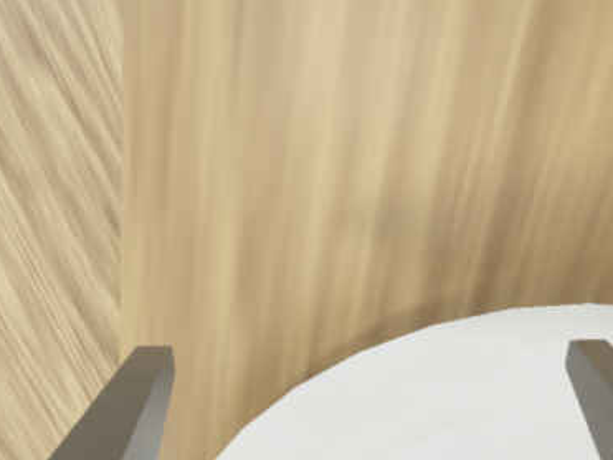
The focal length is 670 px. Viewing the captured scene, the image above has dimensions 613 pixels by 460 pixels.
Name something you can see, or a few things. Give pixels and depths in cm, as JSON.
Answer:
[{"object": "plate", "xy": [478, 440], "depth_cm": 20.9}]

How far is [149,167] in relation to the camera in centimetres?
17.3

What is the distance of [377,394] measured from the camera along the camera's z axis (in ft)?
0.615

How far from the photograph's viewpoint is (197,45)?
0.158 metres

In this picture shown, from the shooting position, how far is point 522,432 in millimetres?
207

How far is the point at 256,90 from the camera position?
163 mm

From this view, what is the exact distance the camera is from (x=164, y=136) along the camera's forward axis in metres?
0.169

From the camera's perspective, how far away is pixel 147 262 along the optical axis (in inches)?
7.29

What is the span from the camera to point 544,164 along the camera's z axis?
0.563 ft
